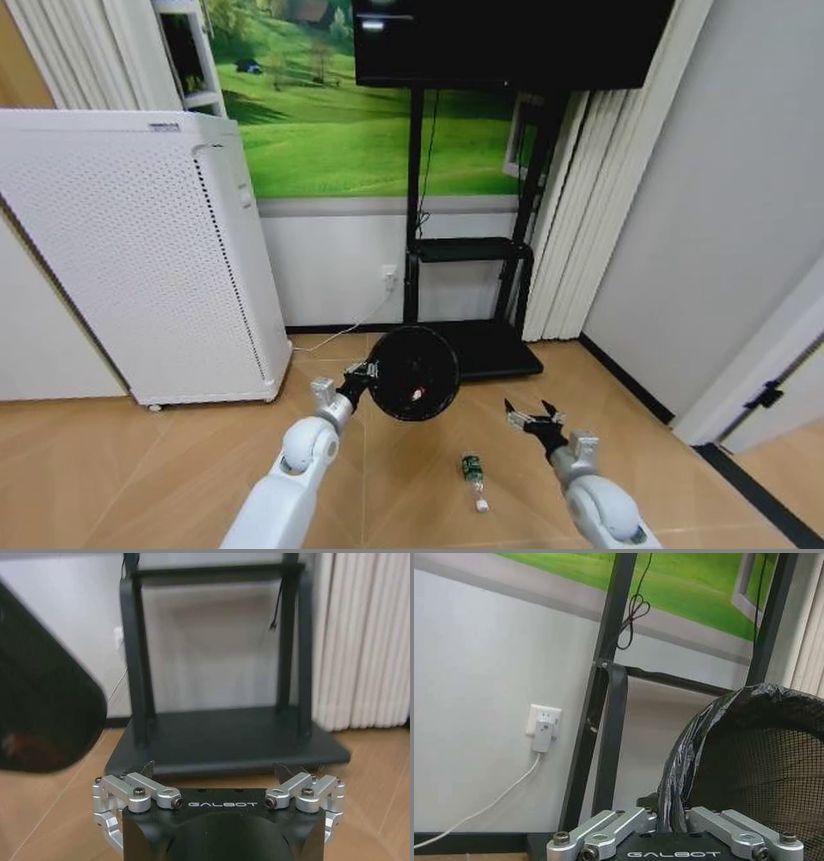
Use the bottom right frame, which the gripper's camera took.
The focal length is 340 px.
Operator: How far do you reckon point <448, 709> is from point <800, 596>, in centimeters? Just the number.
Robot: 109.0
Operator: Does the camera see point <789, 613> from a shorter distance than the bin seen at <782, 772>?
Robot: no
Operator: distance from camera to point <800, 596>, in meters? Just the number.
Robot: 1.069
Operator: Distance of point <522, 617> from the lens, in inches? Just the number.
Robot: 35.1
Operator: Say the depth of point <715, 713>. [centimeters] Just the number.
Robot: 23.3
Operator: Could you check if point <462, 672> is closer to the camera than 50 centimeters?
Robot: no
